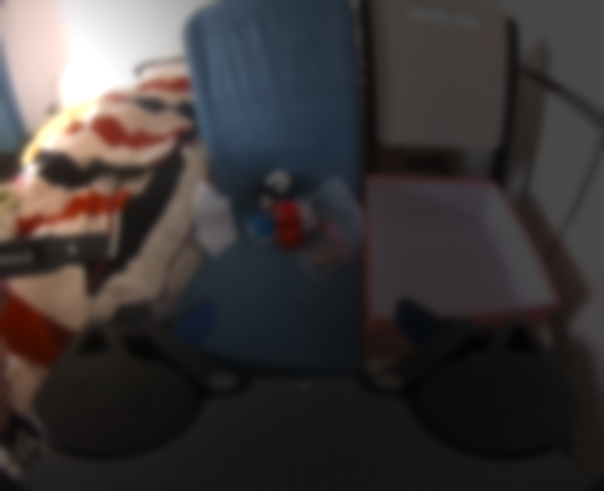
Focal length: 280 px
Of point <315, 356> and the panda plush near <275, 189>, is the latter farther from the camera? yep
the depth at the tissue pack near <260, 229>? around 59.1cm
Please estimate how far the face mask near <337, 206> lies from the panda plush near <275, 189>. around 14.0cm
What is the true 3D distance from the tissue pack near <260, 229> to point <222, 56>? around 36.7cm
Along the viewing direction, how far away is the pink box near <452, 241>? around 54.9cm
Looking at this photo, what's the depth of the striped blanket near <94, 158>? around 52.6cm
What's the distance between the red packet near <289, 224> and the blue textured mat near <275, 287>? around 13.2cm
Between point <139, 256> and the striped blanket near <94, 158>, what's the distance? around 32.9cm
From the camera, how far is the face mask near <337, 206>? around 61.6cm
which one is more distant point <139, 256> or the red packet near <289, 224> the red packet near <289, 224>
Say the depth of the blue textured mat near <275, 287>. around 53.8cm
